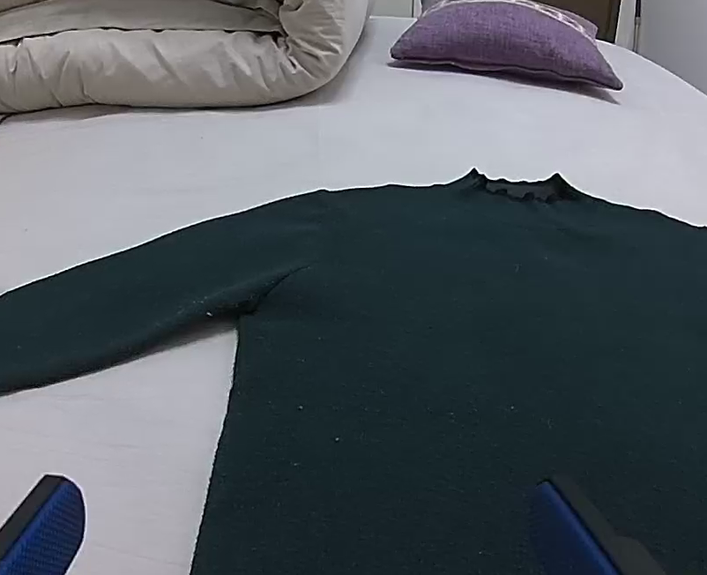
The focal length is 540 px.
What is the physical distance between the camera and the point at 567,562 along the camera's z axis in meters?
0.091

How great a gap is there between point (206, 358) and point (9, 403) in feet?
0.471

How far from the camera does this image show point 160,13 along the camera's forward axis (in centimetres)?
72.9

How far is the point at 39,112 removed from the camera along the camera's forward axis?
2.639 feet

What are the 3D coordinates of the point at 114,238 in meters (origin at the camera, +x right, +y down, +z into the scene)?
(-0.225, -0.048, 0.474)

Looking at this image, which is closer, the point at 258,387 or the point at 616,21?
the point at 258,387

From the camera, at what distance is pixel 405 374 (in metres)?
0.330

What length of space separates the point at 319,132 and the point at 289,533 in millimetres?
541

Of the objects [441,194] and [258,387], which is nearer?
[258,387]

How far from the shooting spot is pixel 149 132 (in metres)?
0.687

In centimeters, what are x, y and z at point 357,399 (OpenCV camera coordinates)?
(0.3, 6.6, 31.4)

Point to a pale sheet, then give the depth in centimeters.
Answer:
(92, 212), 51.3 centimeters

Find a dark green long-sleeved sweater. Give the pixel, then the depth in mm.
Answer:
(480, 380), 325 mm

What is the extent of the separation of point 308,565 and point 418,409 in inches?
4.48

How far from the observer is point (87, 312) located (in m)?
0.364

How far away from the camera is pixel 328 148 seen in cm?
63.6

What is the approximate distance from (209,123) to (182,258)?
35.9 cm

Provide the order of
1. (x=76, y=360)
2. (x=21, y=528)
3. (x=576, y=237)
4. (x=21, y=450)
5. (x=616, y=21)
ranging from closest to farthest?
(x=21, y=528)
(x=21, y=450)
(x=76, y=360)
(x=576, y=237)
(x=616, y=21)

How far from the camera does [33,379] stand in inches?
12.50

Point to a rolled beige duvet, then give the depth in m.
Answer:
[145,10], 0.727 m
